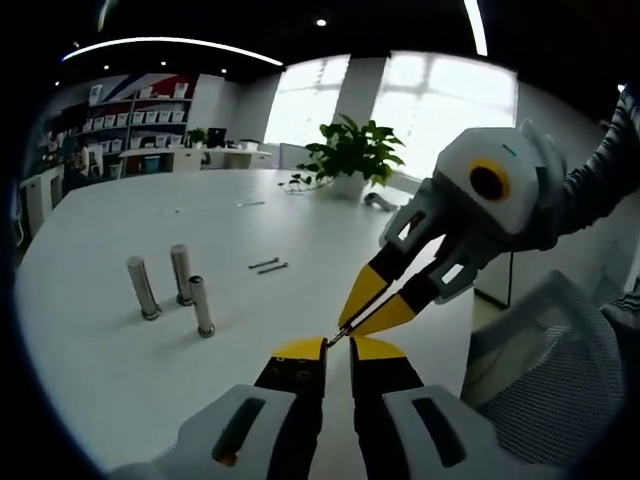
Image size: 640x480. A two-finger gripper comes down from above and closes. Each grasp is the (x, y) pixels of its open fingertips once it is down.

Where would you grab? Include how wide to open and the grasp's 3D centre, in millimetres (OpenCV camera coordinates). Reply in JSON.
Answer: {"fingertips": [[183, 310], [218, 304]], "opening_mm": 36, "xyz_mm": [-119, 56, 157]}

